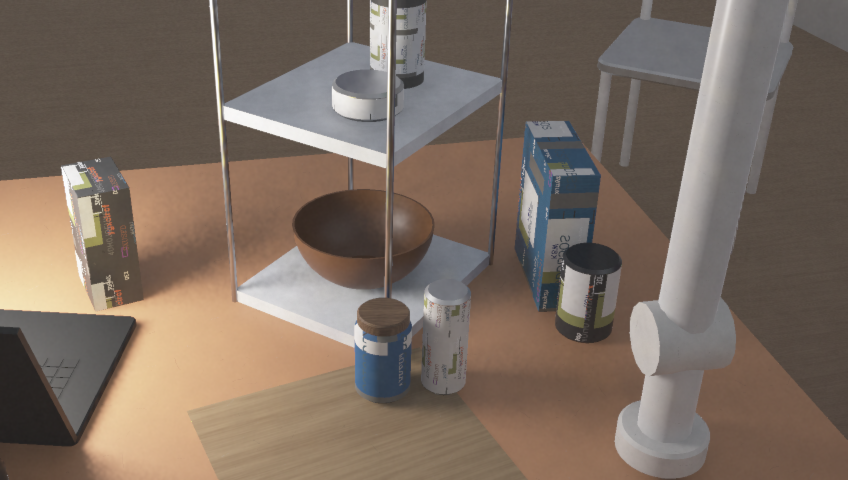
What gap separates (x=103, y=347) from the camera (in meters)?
1.27

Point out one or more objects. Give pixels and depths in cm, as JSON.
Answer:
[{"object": "box", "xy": [103, 232], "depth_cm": 130.3}, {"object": "can", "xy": [587, 292], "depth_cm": 128.2}]

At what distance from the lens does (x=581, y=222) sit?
131.8 cm

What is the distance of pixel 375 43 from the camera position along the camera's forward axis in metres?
1.28

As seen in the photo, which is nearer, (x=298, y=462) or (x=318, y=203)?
(x=298, y=462)

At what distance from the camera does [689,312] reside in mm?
1027

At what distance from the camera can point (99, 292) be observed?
134.0cm

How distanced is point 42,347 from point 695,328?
30.25 inches

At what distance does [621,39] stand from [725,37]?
1.95 m

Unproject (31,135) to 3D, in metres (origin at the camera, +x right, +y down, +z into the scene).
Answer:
(-1.215, -0.323, 3.222)

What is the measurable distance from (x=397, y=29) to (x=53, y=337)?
56.6 centimetres

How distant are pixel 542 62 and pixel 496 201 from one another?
2.57m

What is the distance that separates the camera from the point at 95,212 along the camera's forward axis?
1286 mm

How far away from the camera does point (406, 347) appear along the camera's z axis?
117.9 centimetres

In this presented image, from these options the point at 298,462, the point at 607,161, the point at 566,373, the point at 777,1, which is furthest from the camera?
the point at 607,161

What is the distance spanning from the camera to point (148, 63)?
12.368ft

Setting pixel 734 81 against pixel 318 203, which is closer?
pixel 734 81

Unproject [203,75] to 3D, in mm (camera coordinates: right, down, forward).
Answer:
(-781, -583, 3687)
